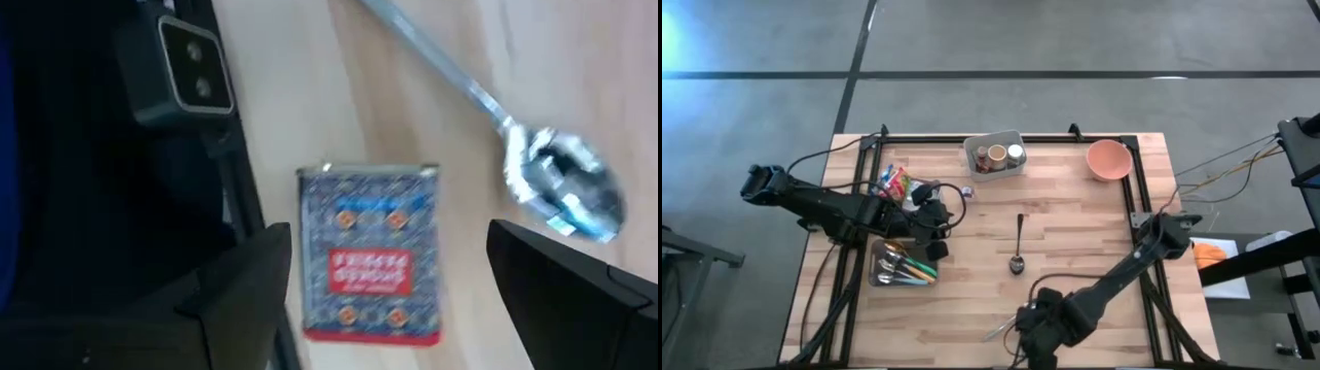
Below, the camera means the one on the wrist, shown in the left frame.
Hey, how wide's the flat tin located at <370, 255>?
2.4 in
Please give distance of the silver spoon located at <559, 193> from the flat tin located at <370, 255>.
3.7 in
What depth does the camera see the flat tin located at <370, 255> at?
6.4 in
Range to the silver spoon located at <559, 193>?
6.8 in
